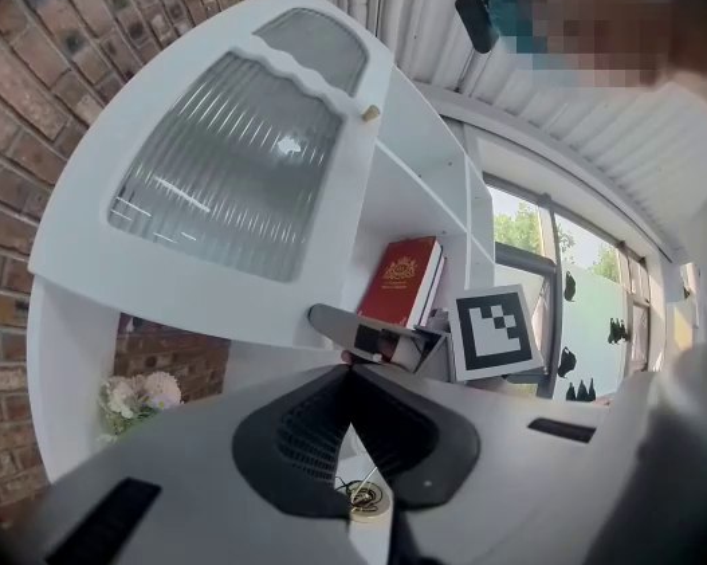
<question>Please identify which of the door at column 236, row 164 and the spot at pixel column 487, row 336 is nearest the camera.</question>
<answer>That would be the spot at pixel column 487, row 336.</answer>
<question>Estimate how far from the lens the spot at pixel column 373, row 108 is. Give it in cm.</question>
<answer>Roughly 22.9 cm.</answer>
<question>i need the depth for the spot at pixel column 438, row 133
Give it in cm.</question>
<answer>It's about 51.1 cm away.</answer>
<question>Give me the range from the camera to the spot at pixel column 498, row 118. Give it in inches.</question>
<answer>About 38.6 in.</answer>
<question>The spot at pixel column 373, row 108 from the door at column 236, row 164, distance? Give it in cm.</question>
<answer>Around 20.8 cm.</answer>
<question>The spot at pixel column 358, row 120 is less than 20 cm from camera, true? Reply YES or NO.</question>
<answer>NO</answer>
